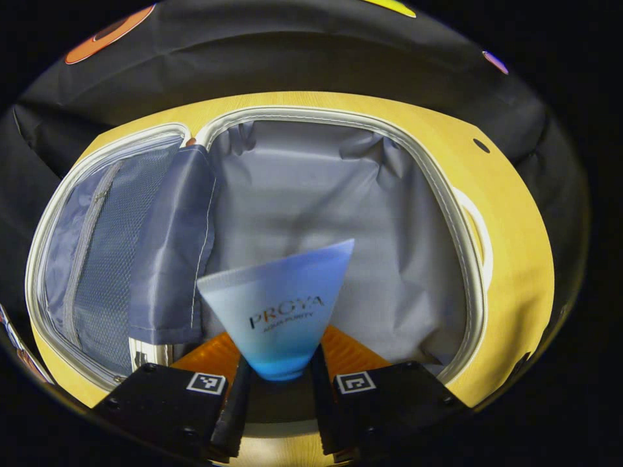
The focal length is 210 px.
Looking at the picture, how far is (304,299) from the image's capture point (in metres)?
0.070

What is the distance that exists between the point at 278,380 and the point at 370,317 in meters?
0.092

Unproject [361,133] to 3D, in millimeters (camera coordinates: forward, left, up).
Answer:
(204, -58, 125)

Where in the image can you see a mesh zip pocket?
(95,259)

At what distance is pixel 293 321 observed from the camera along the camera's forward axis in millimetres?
75

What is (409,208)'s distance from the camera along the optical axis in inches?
7.50

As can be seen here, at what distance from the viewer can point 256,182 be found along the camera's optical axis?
207 millimetres

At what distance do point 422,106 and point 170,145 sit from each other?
0.546 metres

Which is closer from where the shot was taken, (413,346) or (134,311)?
(134,311)

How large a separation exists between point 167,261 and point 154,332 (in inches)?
1.91

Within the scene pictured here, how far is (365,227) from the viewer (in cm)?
19.7

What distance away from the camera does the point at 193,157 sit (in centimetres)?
13.7

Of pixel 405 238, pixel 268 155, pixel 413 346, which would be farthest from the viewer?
pixel 268 155

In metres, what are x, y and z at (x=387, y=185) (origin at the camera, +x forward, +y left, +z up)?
(0.216, -0.084, 0.059)

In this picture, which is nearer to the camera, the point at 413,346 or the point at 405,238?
the point at 413,346

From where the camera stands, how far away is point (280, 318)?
71 millimetres

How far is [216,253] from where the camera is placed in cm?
15.9

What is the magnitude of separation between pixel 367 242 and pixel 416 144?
12.8cm

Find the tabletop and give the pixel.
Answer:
[520,259]

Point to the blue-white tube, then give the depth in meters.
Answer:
(280,305), 0.067 meters
